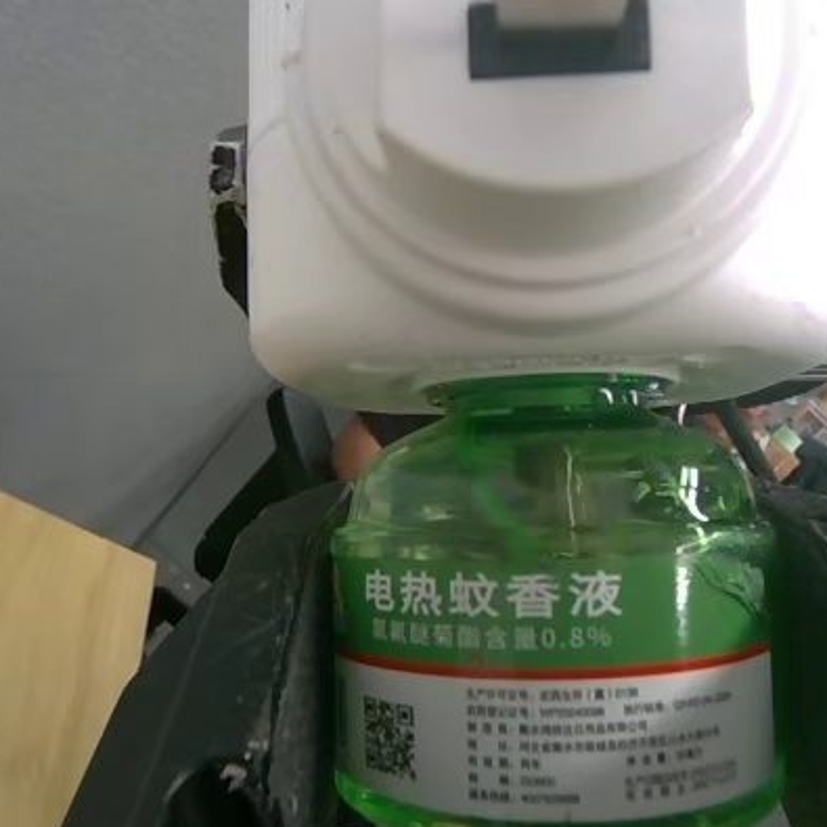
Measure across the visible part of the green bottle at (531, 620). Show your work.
Real size ~ 3.9 cm
Endpoints: (335, 624), (768, 616)
Size in pixels = sqrt((768 - 335)**2 + (624 - 616)**2) = 433 px
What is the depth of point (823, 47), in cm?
7.1
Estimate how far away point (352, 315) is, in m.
0.070
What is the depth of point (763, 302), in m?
0.069
